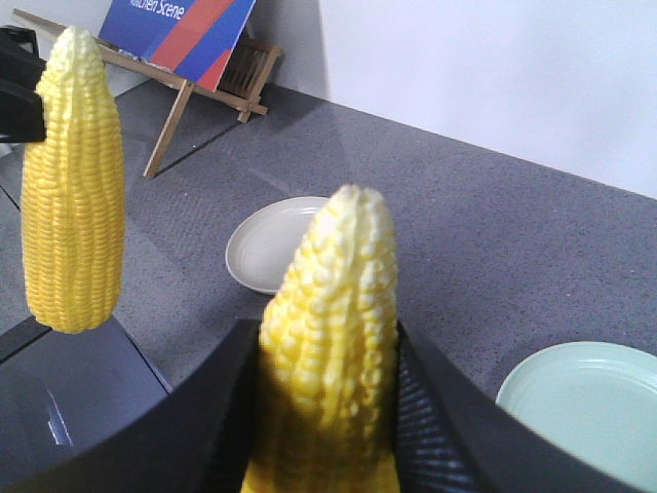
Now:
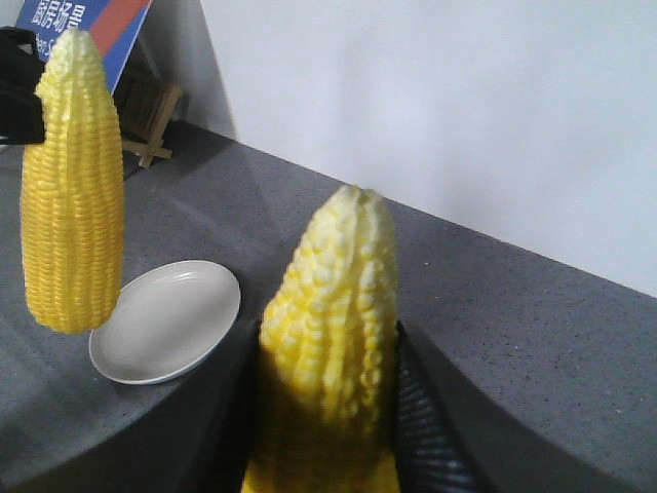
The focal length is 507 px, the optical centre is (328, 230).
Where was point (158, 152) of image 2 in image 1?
[256, 108]
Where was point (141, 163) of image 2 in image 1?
[240, 118]
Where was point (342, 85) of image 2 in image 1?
[454, 40]
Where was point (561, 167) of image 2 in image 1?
out of view
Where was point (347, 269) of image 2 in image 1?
moved
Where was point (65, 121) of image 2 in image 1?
moved
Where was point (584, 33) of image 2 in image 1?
out of view
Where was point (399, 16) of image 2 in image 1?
out of view
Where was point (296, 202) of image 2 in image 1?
[396, 152]
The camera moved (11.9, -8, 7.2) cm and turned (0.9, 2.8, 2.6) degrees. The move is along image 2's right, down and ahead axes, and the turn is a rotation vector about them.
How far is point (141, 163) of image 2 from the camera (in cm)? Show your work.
Same point in image 1: (240, 118)
Lens distortion: small
Corrected for the turn = (240, 118) rotated by (-0.9, -2.8, -2.6) degrees = (210, 130)
Parallax in x = 210 - 141 = 69 px
Pixels from centre = 210 - 328 = -118 px
Depth = (focal length · move right - pixels from centre · move ahead) / parallax = (507 · 11.9 - (-118) · 7.2) / 69 = (6033.3 - (-849.6)) / 69 = 6882.9 / 69 = 99.8 cm
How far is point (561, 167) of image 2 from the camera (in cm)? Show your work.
Same point in image 1: out of view, so can't triangulate
Depth by eye ≈ 54.8 cm
